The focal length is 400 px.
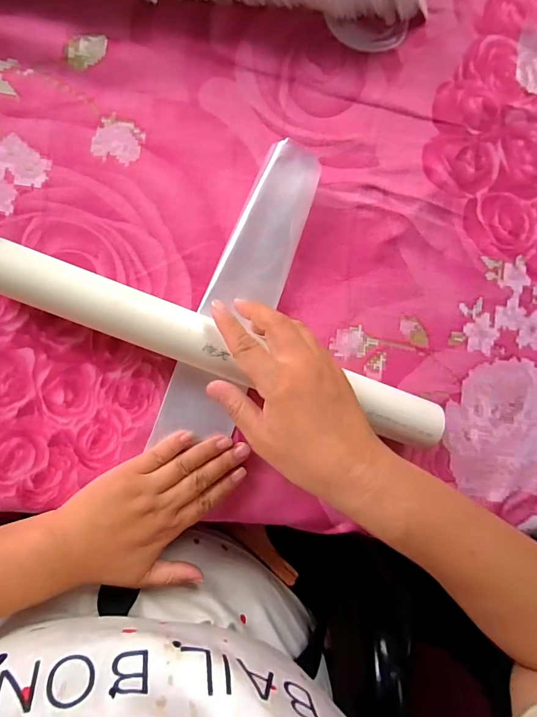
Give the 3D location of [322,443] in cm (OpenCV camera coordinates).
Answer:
(2.8, 4.8, 24.4)

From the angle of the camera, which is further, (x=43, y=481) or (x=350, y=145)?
(x=350, y=145)

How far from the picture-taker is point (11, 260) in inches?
9.90

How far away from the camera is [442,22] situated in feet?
1.188

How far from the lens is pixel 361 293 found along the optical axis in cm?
35.2

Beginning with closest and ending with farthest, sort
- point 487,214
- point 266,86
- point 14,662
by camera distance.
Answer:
point 14,662 → point 266,86 → point 487,214

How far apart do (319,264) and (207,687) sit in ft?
0.959

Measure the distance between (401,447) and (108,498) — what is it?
0.242 m

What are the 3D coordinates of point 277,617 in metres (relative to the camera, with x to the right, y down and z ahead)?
(0.002, 0.221, 0.358)

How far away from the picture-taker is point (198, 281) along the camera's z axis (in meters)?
0.318

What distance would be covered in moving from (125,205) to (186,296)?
0.089 meters

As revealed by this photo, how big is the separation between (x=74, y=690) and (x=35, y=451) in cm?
15.7

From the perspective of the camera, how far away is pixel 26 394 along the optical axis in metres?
0.286

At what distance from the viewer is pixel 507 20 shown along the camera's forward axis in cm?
37.9

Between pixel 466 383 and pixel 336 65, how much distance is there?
0.297 meters

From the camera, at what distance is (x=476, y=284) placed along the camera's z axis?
0.376m

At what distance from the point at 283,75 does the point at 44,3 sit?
20.2 cm

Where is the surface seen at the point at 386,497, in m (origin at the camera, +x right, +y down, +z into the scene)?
(0.063, 0.077, 0.242)

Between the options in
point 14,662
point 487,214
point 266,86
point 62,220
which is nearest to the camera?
point 14,662

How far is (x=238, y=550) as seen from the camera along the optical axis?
1.239 feet

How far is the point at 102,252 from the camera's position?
0.298m

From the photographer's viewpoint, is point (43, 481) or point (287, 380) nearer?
point (287, 380)

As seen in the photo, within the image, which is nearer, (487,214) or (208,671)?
(208,671)
